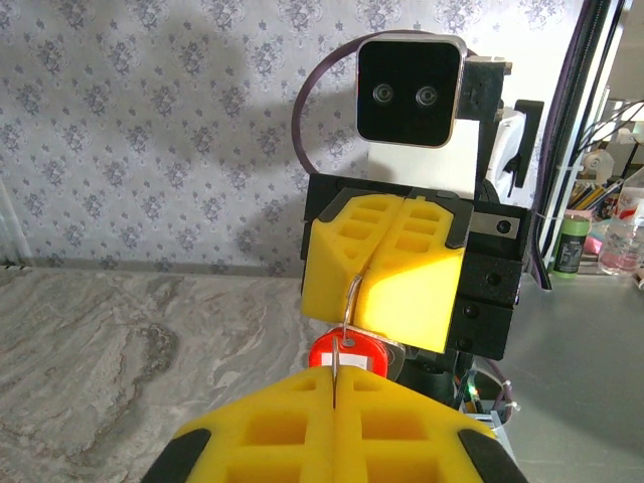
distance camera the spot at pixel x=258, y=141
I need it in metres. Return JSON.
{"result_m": 0.678}
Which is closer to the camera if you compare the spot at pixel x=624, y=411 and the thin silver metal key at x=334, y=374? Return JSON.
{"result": "thin silver metal key at x=334, y=374"}
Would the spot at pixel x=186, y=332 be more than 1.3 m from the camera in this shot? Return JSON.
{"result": false}
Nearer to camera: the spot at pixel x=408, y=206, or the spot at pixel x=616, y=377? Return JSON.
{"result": "spot at pixel x=408, y=206"}
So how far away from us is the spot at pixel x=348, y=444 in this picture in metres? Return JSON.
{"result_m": 0.061}
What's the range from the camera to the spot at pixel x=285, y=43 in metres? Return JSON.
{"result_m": 0.604}
